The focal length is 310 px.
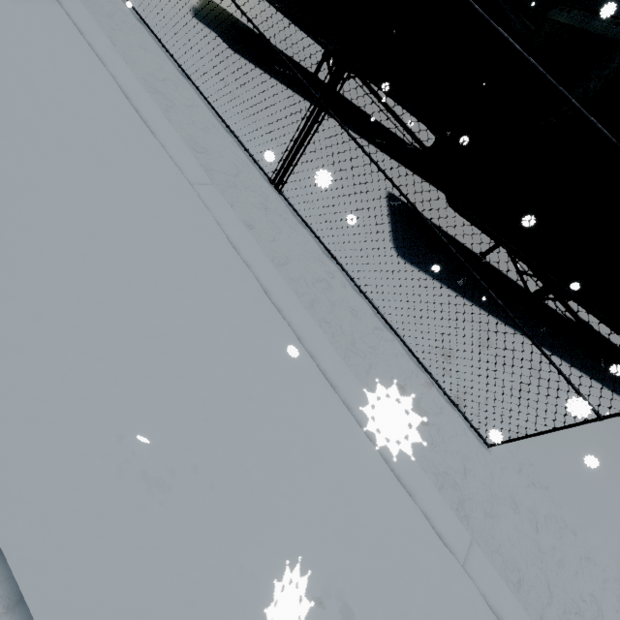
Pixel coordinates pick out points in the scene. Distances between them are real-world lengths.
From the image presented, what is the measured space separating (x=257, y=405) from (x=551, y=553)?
4430 millimetres

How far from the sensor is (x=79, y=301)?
2.41 metres

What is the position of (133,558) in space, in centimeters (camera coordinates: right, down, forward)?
(-103, 145, 181)

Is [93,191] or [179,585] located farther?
[93,191]

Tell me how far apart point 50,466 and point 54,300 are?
3.82 feet

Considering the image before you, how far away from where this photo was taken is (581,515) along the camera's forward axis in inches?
197

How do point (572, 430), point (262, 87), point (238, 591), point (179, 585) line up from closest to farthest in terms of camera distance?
point (179, 585) → point (238, 591) → point (572, 430) → point (262, 87)

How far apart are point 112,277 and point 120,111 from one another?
100 inches

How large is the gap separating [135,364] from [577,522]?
654 cm

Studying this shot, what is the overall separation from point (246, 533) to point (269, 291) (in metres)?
2.22

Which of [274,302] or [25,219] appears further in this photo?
[274,302]

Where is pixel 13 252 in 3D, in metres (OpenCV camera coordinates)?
(-2.24, -0.44, 2.34)

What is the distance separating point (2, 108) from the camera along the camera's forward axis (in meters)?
2.94

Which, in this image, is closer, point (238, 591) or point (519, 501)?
point (238, 591)

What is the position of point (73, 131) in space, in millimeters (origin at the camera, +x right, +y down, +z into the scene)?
(-2480, -1872, 3246)

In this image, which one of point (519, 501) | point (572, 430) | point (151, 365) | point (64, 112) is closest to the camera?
point (151, 365)

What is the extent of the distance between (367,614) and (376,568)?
30 cm

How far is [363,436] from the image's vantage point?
319cm

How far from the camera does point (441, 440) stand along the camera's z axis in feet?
13.1

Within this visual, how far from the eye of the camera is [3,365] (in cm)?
197

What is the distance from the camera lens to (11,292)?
2197mm

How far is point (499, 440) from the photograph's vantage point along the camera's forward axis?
3434mm

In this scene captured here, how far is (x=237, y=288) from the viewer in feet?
10.9
